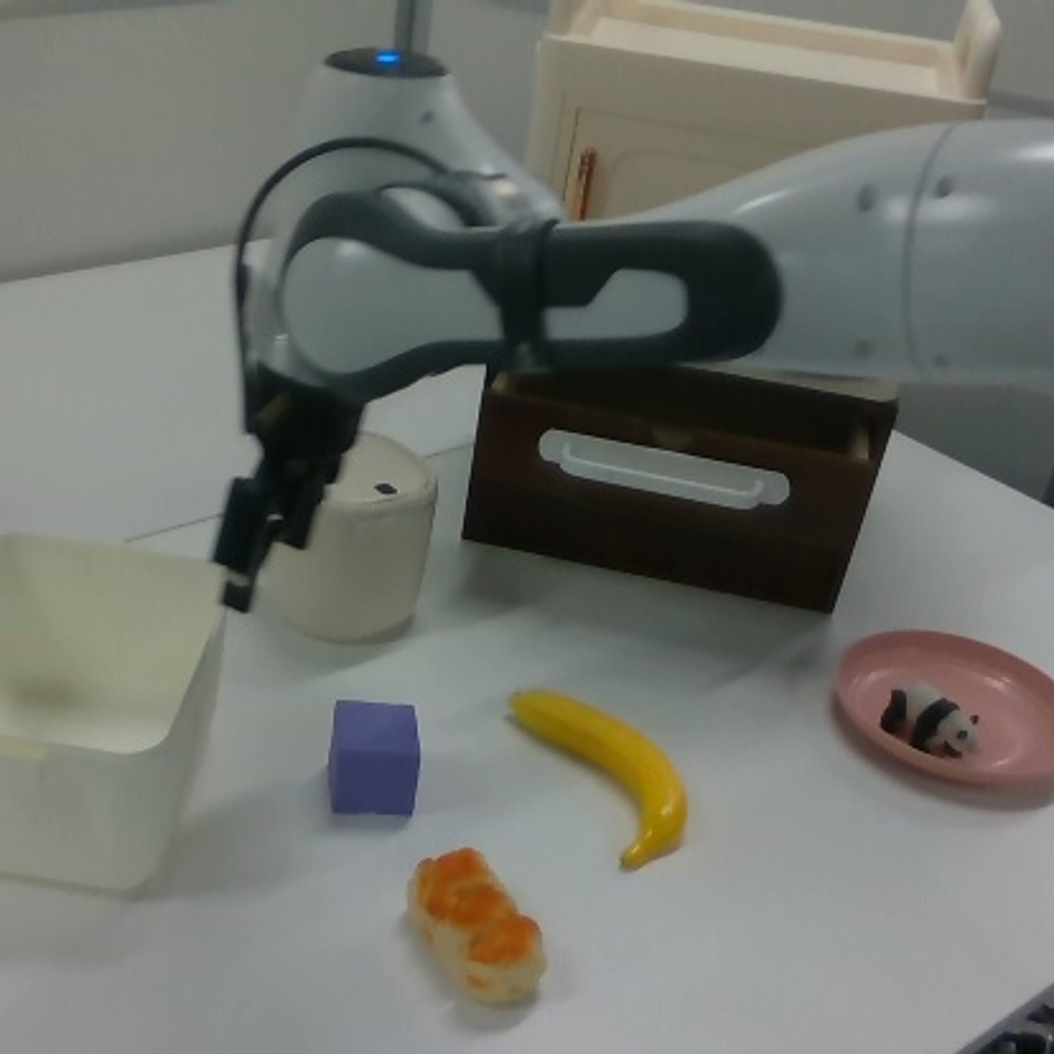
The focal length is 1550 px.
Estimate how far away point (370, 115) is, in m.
0.814
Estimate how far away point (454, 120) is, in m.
0.820
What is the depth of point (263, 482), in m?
0.939
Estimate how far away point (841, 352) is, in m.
0.678
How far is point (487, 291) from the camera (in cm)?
71.3
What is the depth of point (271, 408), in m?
0.931
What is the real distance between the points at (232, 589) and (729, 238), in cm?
42.8
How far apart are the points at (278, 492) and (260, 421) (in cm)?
4.6
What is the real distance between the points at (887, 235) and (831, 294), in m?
0.032
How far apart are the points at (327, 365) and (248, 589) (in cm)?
24.9
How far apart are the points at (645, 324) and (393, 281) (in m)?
0.124
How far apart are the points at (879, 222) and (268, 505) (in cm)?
40.7
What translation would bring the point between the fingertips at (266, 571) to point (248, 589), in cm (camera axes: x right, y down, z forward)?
-0.8, 1.3, -5.1
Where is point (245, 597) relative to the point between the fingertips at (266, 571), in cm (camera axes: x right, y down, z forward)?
-1.0, 1.7, -5.0
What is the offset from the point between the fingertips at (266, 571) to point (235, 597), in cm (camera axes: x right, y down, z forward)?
-1.6, 1.7, -5.0
